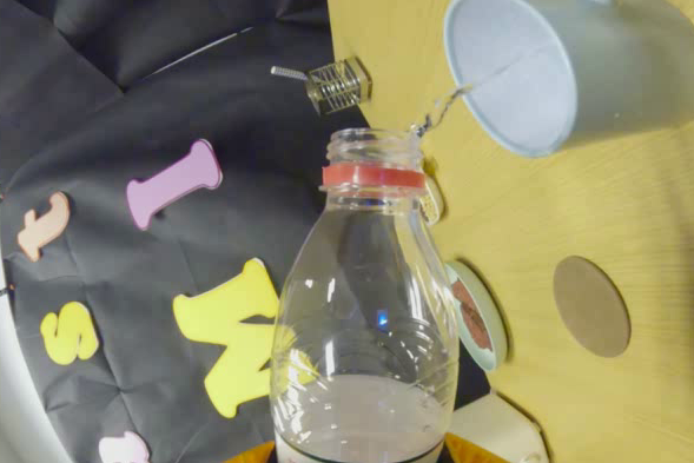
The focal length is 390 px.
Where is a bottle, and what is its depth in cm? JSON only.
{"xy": [364, 341], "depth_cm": 10.6}
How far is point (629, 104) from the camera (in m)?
0.098
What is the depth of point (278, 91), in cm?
85.5
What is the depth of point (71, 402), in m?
0.981
